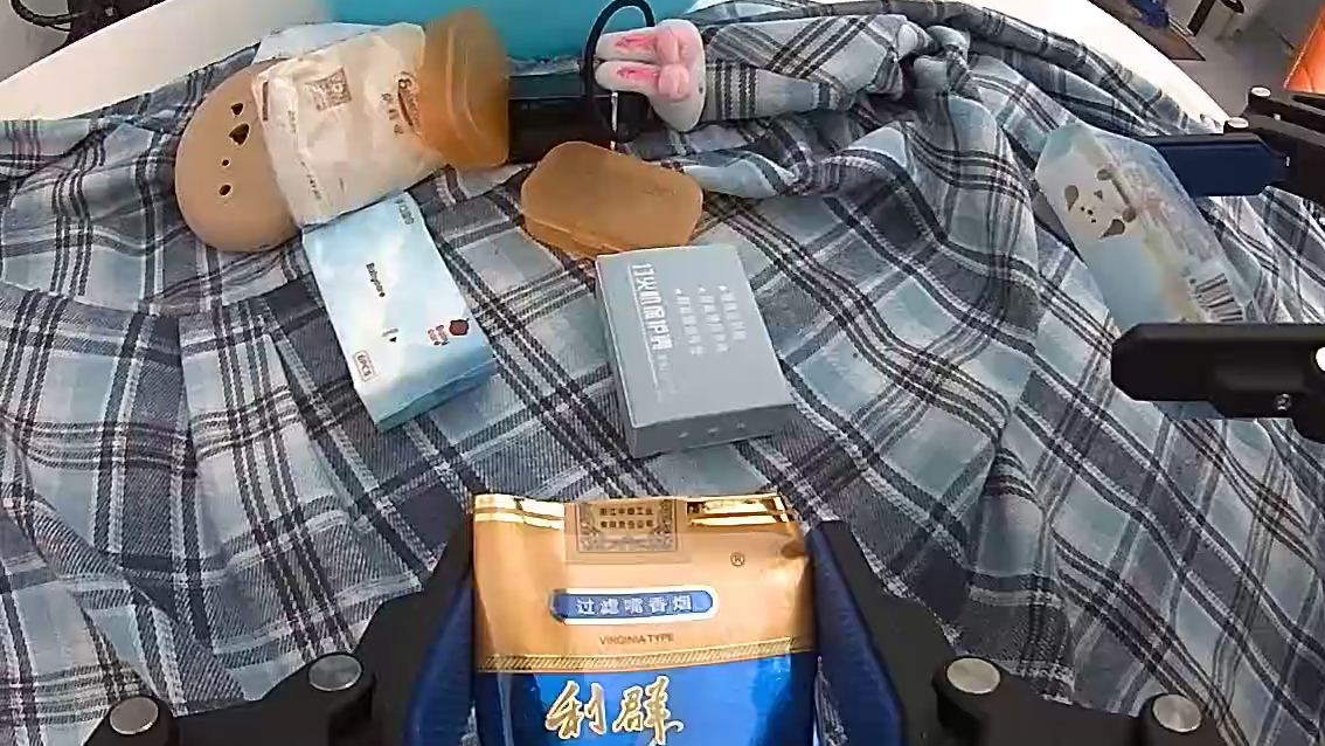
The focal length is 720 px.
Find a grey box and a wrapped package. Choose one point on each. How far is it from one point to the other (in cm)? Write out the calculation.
Grey box: pixel (691, 349), depth ≈ 20.9 cm
Wrapped package: pixel (338, 132), depth ≈ 21.0 cm
Difference across the image ≈ 13.4 cm
Depth difference = 21.0 − 20.9 = 0.1 cm
Total distance = √(difference across the image² + depth difference²) = √(13.4² + 0.1²) = 13.4 cm
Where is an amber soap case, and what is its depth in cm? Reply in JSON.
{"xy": [615, 199], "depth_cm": 24.6}
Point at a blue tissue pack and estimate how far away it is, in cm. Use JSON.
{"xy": [399, 308], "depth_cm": 20.5}
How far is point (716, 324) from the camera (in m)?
0.215
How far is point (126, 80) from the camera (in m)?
0.304
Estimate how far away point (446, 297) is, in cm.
21.0
